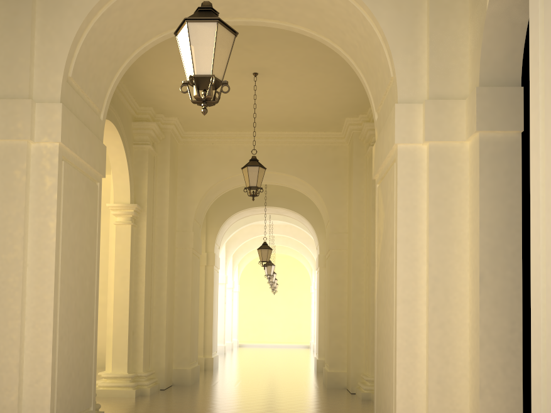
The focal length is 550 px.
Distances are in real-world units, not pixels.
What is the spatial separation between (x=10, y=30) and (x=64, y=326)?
127 inches

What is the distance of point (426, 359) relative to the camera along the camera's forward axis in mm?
5467

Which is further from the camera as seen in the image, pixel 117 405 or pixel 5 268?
pixel 117 405

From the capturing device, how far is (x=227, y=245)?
28.0 metres

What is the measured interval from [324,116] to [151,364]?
7.24 metres

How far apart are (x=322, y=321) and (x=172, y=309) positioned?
20.8ft

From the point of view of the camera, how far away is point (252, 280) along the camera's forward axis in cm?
4066

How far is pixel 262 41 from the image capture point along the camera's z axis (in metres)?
10.2

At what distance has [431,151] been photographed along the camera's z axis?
19.2 feet

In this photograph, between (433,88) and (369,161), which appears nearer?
(433,88)

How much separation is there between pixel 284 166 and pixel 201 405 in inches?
266

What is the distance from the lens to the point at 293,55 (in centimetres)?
1072

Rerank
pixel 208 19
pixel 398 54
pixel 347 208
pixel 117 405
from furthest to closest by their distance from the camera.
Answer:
pixel 347 208, pixel 117 405, pixel 398 54, pixel 208 19

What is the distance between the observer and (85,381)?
647cm

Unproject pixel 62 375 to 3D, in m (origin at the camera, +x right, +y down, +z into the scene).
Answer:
(-2.35, 1.84, 5.81)

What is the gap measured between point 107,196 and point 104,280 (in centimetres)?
293

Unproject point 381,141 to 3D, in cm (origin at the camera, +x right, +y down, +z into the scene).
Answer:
(126, -75, 677)

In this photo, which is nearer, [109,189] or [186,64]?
[186,64]

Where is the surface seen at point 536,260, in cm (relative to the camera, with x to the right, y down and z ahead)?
(121, 25, 256)

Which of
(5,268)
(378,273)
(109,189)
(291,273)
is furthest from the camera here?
(291,273)

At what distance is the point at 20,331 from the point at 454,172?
4773 mm

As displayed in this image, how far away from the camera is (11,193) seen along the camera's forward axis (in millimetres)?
5833

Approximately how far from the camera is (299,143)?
14.8 meters
